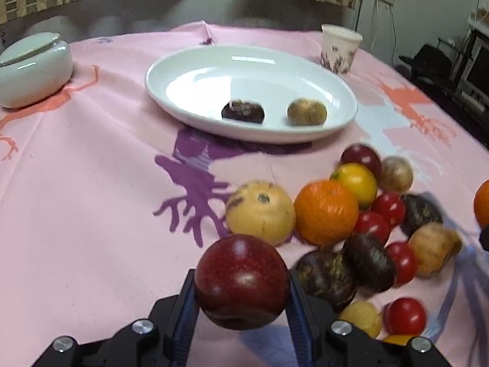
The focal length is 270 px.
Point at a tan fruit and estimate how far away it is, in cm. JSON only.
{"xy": [259, 210], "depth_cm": 16.7}
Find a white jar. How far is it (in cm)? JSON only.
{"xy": [35, 67], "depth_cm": 25.3}
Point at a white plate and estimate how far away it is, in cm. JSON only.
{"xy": [192, 83], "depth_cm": 32.4}
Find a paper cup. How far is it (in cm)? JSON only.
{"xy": [341, 43], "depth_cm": 36.5}
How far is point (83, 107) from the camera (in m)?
0.27
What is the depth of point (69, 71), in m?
0.32
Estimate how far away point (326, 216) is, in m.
0.17
